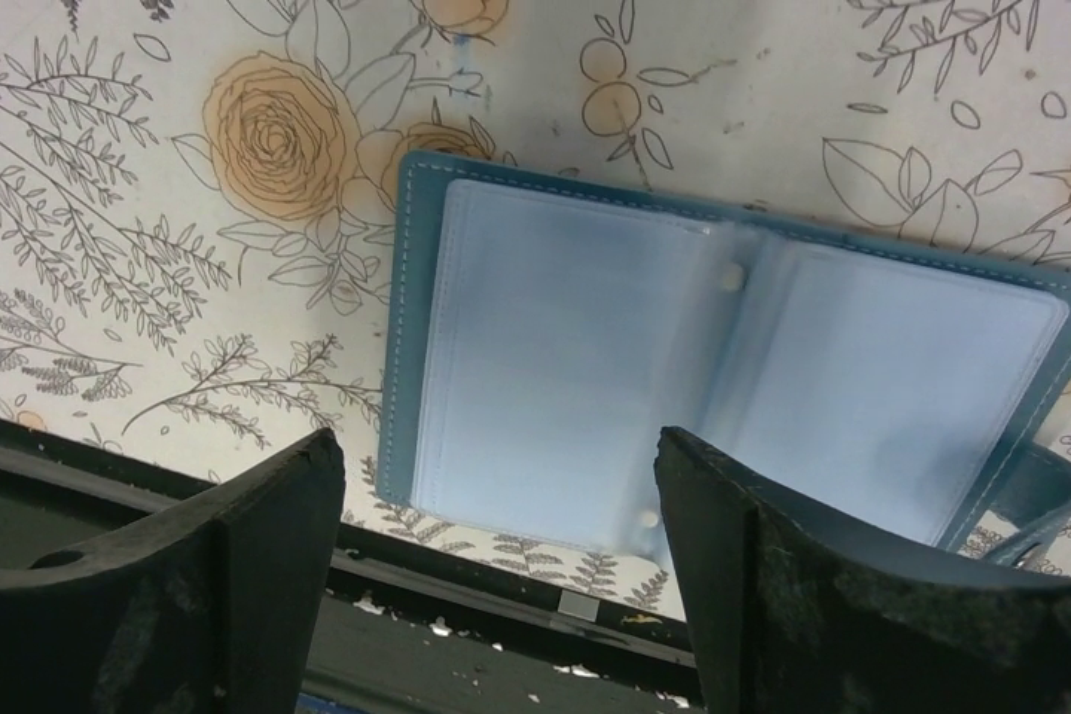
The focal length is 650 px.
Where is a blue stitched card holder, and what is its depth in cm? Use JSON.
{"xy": [613, 313], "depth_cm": 14.9}
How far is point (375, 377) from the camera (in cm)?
18.1
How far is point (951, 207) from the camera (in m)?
0.14
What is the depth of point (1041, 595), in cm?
4.3
